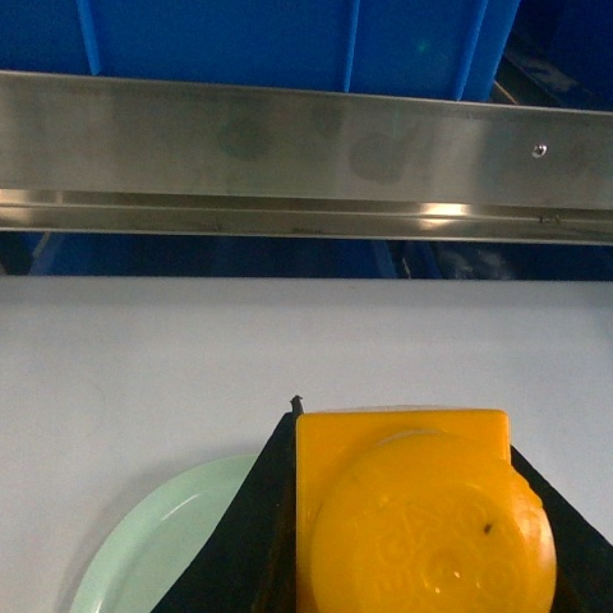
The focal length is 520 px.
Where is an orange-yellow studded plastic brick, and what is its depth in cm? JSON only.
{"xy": [418, 517], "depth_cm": 6.0}
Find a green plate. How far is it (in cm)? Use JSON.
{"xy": [160, 537], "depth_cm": 28.7}
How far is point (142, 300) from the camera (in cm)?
40.8
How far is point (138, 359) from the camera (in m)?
0.37
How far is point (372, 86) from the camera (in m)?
0.29
